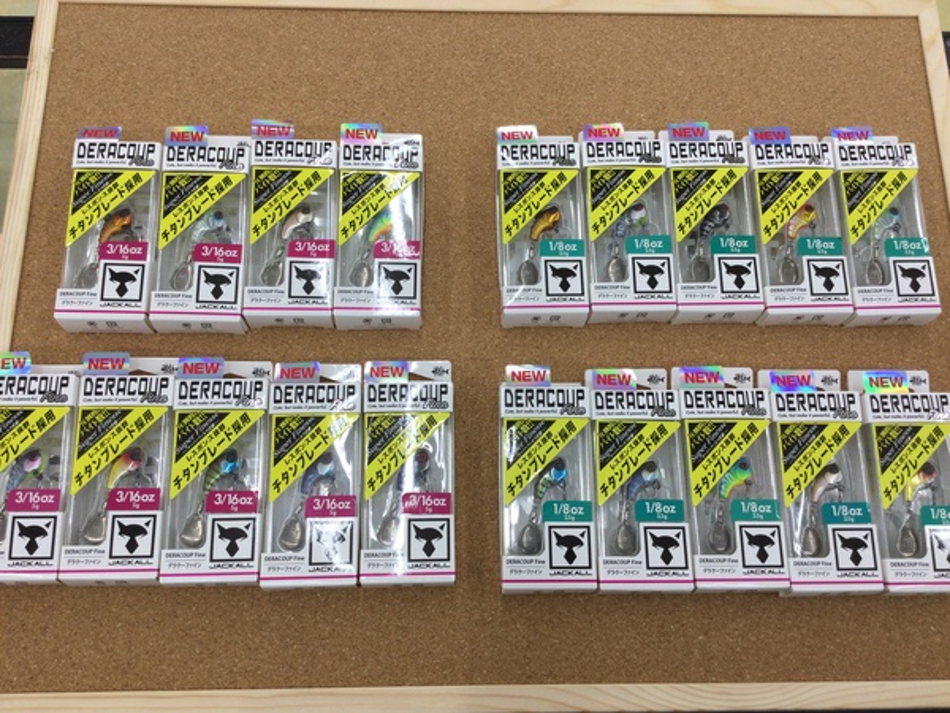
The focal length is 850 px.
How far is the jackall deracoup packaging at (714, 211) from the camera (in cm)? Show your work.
Edges: (705, 123), (713, 323)
Real size ≈ 11.9 cm
Apparent size = √((713 − 705)² + (323 − 123)²) = 200 px
Depth = focal length × real size ÷ apparent size = 850 × 11.9 ÷ 200 = 50.6 cm
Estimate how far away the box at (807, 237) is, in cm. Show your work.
Edges: (787, 128), (798, 324)
Real size ≈ 11.9 cm
Apparent size = √((798 − 787)² + (324 − 128)²) = 196 px
Depth = focal length × real size ÷ apparent size = 850 × 11.9 ÷ 196 = 51.6 cm
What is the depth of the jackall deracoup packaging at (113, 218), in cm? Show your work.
Edges: (113, 127), (102, 332)
Real size ≈ 12.0 cm
Apparent size = √((113 − 102)² + (332 − 127)²) = 205 px
Depth = focal length × real size ÷ apparent size = 850 × 12.0 ÷ 205 = 49.8 cm
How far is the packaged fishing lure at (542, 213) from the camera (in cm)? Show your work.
Edges: (534, 126), (546, 326)
Real size ≈ 12.0 cm
Apparent size = √((546 − 534)² + (326 − 126)²) = 200 px
Depth = focal length × real size ÷ apparent size = 850 × 12.0 ÷ 200 = 51.0 cm
